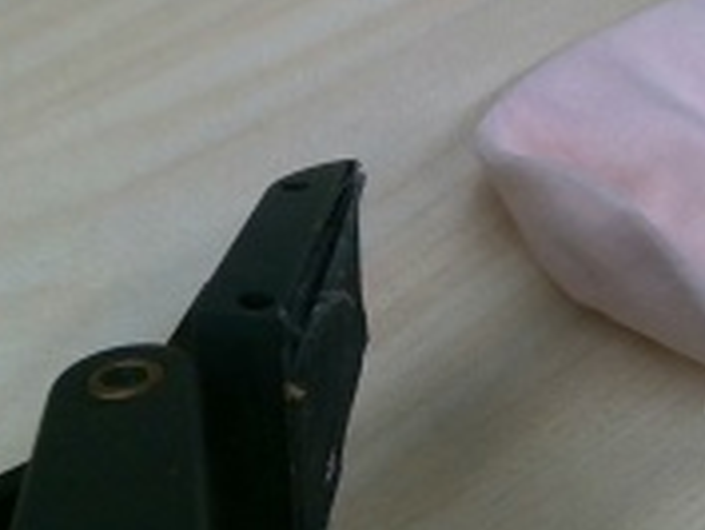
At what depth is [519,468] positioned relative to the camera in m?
0.135

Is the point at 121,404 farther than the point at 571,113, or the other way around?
the point at 571,113

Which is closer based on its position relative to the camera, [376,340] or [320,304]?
[320,304]

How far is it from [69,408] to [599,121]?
95 millimetres

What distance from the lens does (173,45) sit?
15.7cm

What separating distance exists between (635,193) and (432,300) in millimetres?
37

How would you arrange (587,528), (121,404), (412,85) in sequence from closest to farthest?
(121,404), (587,528), (412,85)

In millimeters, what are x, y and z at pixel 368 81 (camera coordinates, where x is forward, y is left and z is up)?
(153, -3, 33)

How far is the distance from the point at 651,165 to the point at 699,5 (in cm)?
4.1

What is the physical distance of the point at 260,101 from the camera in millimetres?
153

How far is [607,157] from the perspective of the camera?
132 millimetres

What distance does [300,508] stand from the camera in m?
0.079

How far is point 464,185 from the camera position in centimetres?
14.7

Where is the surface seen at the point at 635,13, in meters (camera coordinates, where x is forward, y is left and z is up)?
(0.152, -0.052, 0.046)

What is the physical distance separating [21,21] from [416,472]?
0.344 ft

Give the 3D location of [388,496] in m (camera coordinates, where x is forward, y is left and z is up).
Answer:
(0.136, -0.006, -0.035)

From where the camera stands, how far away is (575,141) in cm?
13.4

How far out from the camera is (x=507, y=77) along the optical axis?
0.152 m

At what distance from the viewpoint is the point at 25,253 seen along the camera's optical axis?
0.489ft

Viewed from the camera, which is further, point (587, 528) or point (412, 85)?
point (412, 85)

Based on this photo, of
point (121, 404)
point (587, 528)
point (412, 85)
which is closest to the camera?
point (121, 404)

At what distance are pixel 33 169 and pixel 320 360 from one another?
8.8 centimetres

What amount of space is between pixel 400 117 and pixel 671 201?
0.049 meters
